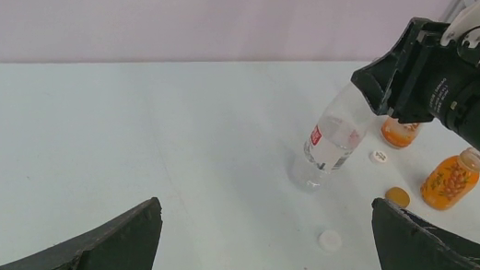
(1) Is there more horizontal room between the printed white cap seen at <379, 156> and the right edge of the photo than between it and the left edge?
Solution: no
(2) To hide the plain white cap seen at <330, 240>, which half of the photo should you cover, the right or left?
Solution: right
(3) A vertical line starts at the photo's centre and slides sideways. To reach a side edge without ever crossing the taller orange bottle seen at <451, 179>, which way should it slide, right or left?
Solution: left
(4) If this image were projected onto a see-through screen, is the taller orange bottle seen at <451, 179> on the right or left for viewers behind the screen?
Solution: left
